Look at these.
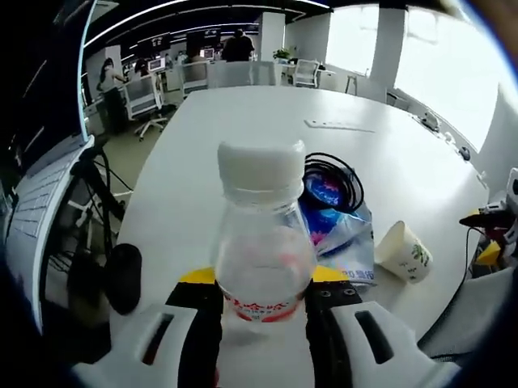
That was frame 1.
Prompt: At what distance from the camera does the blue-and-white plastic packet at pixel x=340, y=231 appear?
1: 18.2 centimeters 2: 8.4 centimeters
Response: 1

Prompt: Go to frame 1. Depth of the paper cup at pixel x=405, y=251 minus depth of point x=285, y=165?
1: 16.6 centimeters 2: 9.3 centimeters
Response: 2

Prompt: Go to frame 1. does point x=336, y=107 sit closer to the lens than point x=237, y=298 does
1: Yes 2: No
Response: 2

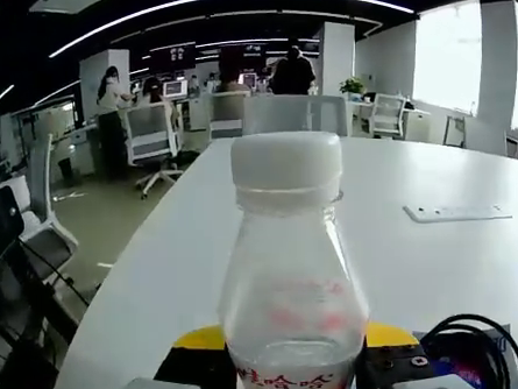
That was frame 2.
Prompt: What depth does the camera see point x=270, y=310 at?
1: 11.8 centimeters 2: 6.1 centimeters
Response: 2

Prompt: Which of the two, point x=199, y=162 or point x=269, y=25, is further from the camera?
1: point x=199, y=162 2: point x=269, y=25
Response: 2

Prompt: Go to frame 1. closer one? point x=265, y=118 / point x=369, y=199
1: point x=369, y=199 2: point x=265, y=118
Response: 1

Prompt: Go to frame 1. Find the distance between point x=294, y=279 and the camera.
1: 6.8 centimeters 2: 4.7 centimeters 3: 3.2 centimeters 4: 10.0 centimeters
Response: 1

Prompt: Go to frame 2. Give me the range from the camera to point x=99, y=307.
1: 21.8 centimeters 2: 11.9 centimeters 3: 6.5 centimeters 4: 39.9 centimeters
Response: 1

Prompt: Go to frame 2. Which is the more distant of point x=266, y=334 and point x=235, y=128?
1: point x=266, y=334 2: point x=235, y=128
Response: 2

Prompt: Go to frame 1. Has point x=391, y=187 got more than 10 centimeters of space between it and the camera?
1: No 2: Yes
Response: 2

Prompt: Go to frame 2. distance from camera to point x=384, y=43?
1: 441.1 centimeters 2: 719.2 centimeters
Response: 1

